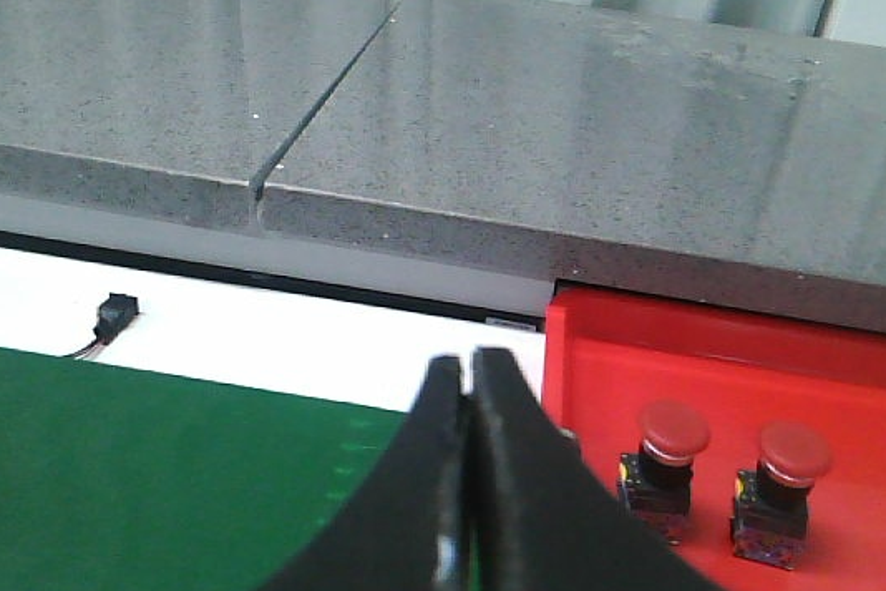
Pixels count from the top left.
How far does the red button at (674,427) sit to either side of the jaws?
Answer:
Right by 105 mm
How far ahead of your fingertips is the red button at (674,427), counting only the way the gripper faces?
Answer:
264 mm
